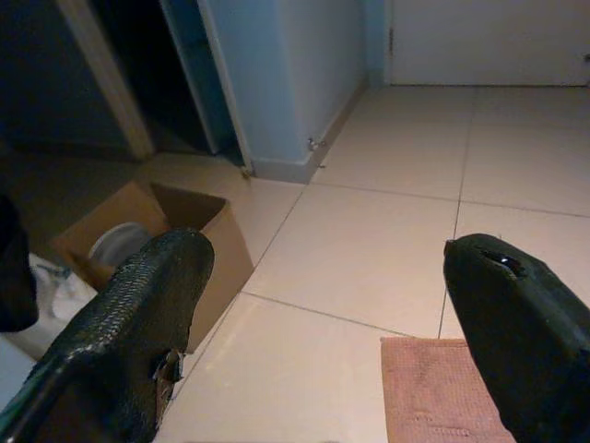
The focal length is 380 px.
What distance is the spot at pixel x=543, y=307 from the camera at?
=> Roughly 0.066 m.
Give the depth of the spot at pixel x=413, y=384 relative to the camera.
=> I'd estimate 0.821 m.
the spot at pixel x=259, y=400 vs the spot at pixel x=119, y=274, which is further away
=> The spot at pixel x=259, y=400.
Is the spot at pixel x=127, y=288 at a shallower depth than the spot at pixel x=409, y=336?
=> yes
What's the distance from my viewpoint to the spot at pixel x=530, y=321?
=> Its depth is about 0.068 m.
